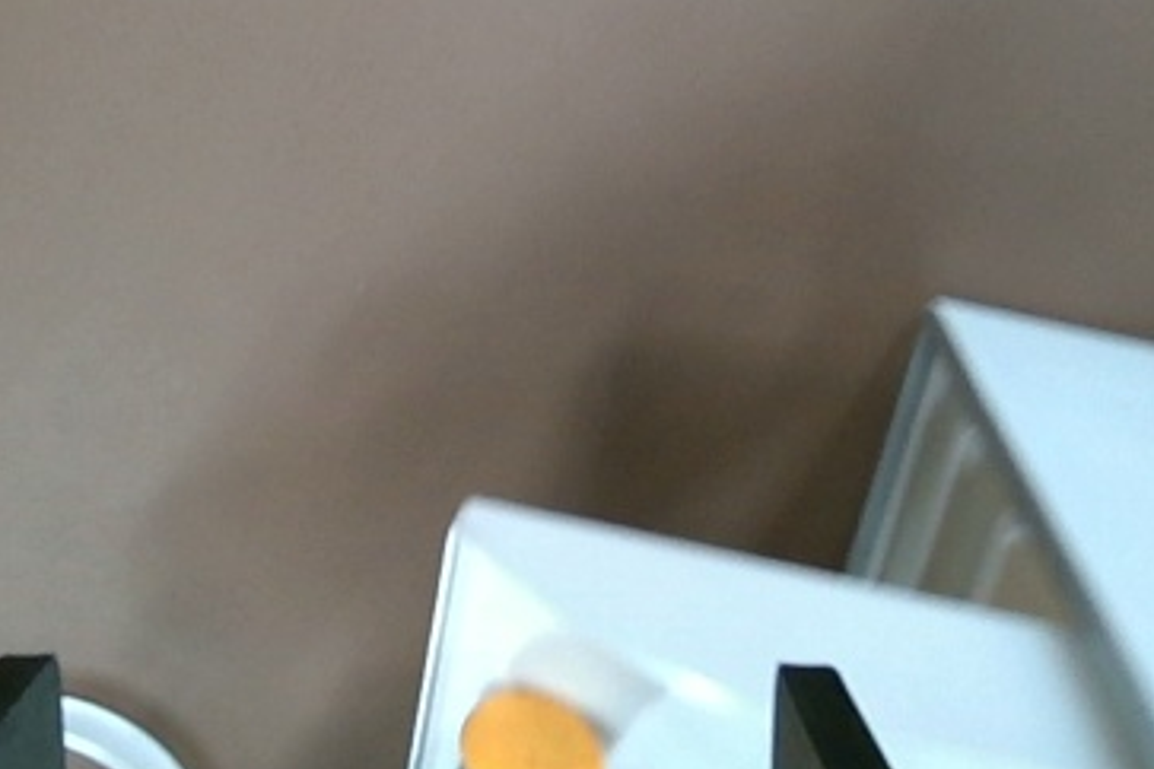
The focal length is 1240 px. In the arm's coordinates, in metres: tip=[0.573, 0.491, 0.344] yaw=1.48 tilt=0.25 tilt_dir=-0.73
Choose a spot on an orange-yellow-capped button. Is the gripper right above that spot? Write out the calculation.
Orange-yellow-capped button: at (535, 761)
Spot straight below the gripper: (603, 130)
Error right in the picture ~ 0.001 m
Error up in the picture ~ -0.106 m
Picture right, in the arm's axes = (cos(yaw), sin(yaw)) = (cos(1.48), sin(1.48)) = (0.091, 0.996)
Picture up, in the arm's axes = (-sin(yaw), cos(yaw)) = (-0.996, 0.091)
Move = error right * picture right + error up * picture up = 0.001 * (0.091, 0.996) + (-0.106) * (-0.996, 0.091) = (0.106, -0.009) m
New position = tip + move = (0.573, 0.491) + (0.106, -0.009) = (0.679, 0.482) m
Distance to move = sqrt(0.106**2 + (-0.009)**2) = 0.106 m
Lined up (within 0.02 m)? 0.106 >= 0.02, so no
